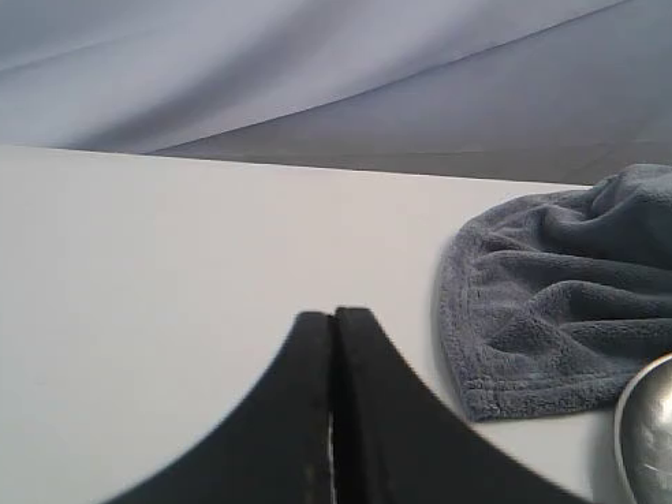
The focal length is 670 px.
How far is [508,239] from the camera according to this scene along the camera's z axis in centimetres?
55.2

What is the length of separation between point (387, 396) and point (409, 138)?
1.032 metres

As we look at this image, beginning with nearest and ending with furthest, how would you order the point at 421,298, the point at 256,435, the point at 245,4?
1. the point at 256,435
2. the point at 421,298
3. the point at 245,4

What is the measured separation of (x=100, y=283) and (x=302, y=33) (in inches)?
24.63

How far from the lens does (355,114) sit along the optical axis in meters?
1.072

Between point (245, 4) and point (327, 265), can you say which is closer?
point (327, 265)

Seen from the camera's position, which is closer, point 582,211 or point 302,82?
point 582,211

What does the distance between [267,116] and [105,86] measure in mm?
259

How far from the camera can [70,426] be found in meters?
0.381

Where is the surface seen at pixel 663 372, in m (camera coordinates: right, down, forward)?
(0.197, 0.072, 0.418)

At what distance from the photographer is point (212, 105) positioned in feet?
3.516

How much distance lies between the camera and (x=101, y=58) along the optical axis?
103.0 centimetres

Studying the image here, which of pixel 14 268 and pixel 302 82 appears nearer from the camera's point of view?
pixel 14 268

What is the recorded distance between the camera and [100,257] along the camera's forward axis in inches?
20.76

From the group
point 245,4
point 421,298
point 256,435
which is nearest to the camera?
point 256,435

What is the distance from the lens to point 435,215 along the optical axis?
0.612 metres

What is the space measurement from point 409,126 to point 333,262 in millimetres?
597

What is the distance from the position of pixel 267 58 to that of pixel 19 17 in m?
0.374

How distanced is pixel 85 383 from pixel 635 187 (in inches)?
15.43

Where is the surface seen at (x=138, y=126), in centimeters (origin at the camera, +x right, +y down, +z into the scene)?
(-32.4, -20.7, 109.3)

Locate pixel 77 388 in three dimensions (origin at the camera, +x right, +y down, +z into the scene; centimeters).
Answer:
(-15.4, 8.1, 40.7)

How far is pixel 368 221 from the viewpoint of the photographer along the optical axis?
0.594 meters

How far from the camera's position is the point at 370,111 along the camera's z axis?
1.068 meters
